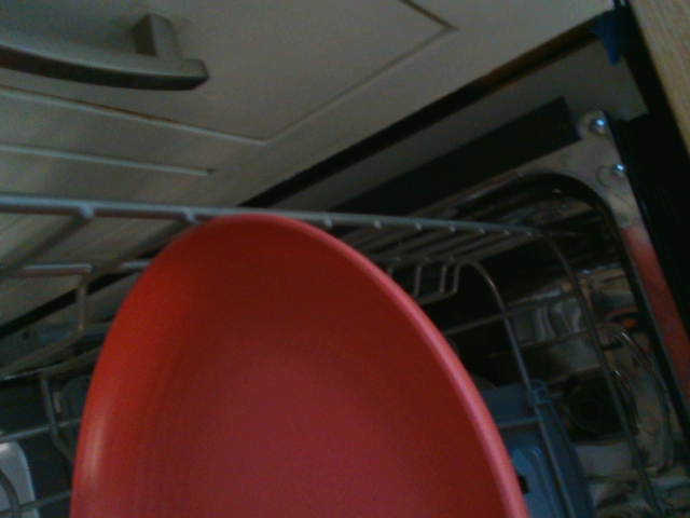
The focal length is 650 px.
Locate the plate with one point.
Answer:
(280, 400)

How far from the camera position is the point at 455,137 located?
1.423 ft

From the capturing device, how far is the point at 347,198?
49.1 cm

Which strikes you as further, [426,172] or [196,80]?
[426,172]

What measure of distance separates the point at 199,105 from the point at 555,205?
0.788 feet

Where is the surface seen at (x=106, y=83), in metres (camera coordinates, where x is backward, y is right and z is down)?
(-0.220, -0.080, -0.057)

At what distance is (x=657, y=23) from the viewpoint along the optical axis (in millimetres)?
322

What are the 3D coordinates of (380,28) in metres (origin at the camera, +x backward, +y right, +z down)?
(-0.294, 0.015, -0.100)

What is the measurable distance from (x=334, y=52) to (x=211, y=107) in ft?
0.221

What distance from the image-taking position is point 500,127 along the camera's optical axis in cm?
40.8

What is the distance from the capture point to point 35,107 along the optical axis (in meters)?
0.278

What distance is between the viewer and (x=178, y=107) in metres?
0.313

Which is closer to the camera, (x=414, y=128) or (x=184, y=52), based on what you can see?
(x=184, y=52)

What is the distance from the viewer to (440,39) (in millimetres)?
320

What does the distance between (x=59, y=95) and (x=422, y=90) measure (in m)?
0.192

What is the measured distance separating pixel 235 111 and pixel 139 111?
49 mm

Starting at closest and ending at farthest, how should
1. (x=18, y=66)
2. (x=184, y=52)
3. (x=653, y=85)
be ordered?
(x=18, y=66) < (x=184, y=52) < (x=653, y=85)

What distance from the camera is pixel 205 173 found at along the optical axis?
40.8 cm
